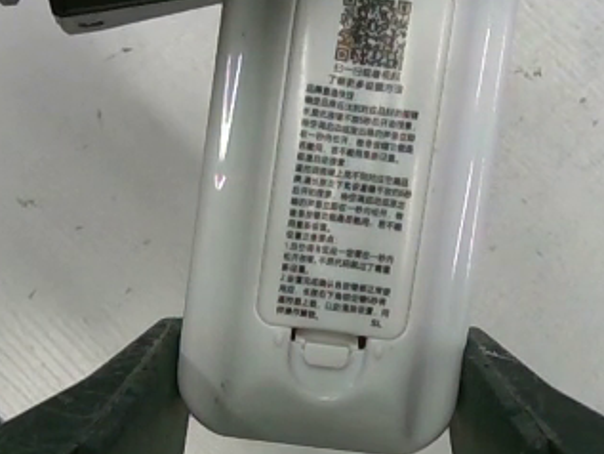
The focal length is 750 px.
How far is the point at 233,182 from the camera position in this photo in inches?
4.72

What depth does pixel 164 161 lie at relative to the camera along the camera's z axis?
325 millimetres

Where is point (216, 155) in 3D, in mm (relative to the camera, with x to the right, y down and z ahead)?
(-14, -11, 121)

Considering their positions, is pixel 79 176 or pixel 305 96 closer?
pixel 305 96

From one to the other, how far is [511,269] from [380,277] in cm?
21.0

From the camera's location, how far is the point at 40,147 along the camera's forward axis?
1.072 ft

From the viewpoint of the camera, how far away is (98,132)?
0.328m

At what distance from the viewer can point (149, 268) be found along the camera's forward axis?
1.035ft

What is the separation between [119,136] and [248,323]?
226 millimetres

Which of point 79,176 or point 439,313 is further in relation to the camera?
point 79,176

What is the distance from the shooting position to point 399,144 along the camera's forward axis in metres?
0.118

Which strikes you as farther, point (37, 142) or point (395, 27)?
point (37, 142)

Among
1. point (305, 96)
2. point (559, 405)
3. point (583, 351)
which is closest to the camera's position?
point (559, 405)

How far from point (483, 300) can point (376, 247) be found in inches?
8.07

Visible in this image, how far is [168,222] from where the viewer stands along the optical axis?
32.0 centimetres

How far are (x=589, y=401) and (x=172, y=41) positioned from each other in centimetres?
23.6

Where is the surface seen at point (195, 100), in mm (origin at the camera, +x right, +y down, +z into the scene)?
(-46, -55, 331)

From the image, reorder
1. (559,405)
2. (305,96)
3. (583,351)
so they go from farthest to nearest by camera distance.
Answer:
1. (583,351)
2. (305,96)
3. (559,405)

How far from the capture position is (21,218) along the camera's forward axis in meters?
0.320

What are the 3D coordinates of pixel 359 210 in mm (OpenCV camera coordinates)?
(9, -3, 119)

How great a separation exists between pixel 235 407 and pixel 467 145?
0.056 metres

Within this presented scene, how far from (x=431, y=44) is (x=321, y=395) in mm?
58

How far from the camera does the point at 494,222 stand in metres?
0.319
